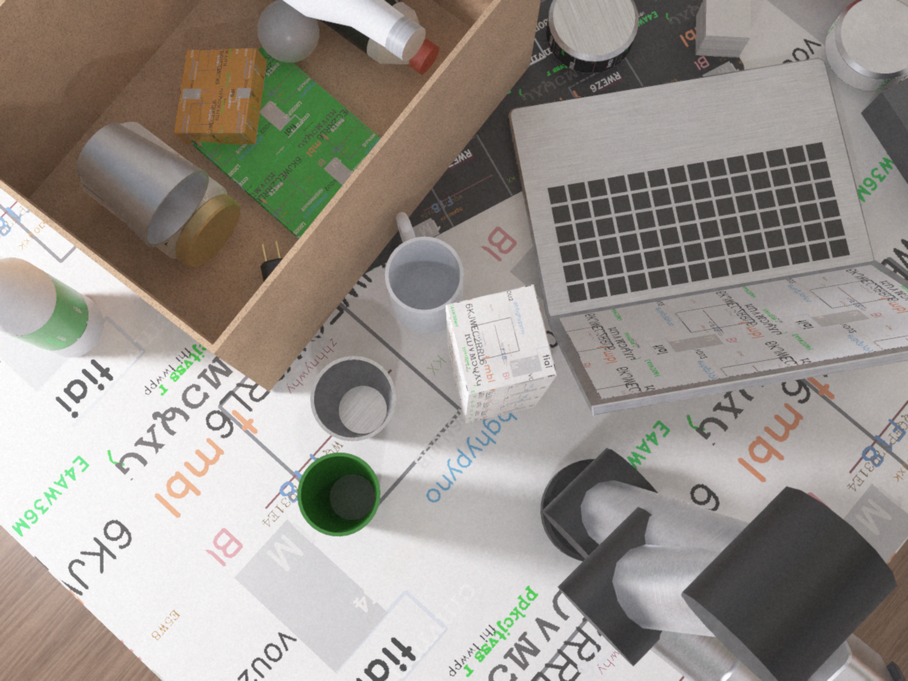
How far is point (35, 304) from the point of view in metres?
0.812

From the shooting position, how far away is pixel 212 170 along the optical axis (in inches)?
38.41

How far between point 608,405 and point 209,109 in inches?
18.31

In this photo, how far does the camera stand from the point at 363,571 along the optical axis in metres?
0.917

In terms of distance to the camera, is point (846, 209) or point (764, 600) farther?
point (846, 209)

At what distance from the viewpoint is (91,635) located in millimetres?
1554

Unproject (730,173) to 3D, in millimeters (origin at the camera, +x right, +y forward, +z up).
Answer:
(259, 964, 156)

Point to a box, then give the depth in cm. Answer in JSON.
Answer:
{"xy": [499, 352], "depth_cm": 73.3}

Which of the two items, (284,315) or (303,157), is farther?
(303,157)

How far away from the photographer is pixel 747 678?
2.094ft

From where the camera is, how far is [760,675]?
50.1 cm

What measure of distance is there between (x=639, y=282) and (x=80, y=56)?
535 millimetres

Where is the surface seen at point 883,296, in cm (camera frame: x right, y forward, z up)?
(36.4, 87.3, 3.8)

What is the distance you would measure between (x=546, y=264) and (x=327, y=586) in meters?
0.352

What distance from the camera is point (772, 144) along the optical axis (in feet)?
3.182

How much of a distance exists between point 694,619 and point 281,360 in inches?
18.67

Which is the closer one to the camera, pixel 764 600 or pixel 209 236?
pixel 764 600

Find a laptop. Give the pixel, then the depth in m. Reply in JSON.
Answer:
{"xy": [704, 237], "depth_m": 0.954}

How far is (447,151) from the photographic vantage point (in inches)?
36.81
